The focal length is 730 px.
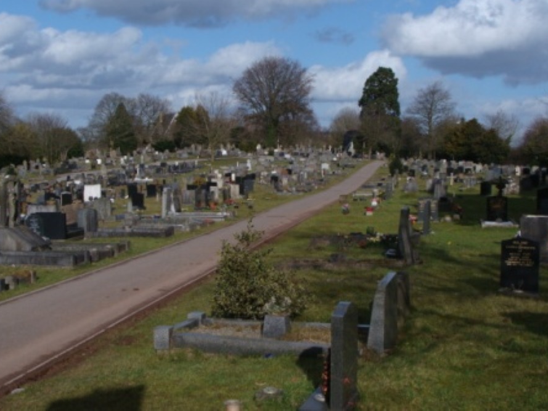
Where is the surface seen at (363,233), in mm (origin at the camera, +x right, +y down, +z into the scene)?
(2751, 873, 22663)

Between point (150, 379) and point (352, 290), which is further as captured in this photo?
point (352, 290)

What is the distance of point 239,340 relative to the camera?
9.97 m

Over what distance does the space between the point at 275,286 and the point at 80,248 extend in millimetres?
10926

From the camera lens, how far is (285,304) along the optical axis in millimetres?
11333

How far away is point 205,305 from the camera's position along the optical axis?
13.4 m

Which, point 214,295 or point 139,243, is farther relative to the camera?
point 139,243

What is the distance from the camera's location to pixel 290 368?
9.01 m

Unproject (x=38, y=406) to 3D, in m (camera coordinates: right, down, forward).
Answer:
(-2.63, 2.25, 8.16)

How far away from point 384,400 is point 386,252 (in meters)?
11.4

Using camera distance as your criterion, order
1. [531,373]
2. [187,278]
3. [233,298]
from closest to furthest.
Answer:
[531,373] → [233,298] → [187,278]

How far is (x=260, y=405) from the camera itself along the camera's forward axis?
24.6ft

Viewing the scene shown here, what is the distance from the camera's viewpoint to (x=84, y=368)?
987 cm

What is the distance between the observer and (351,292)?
14021mm

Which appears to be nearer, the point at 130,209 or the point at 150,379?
the point at 150,379

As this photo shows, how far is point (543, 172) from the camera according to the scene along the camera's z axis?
164 feet

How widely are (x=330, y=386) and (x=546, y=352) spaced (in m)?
3.45

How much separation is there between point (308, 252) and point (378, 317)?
1075 centimetres

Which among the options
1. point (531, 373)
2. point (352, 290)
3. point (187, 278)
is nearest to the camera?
point (531, 373)

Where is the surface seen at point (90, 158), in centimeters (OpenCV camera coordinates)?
(-1863, -483, 7443)

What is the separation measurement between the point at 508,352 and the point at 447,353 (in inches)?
28.8

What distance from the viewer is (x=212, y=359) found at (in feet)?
32.0

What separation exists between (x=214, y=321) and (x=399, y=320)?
110 inches
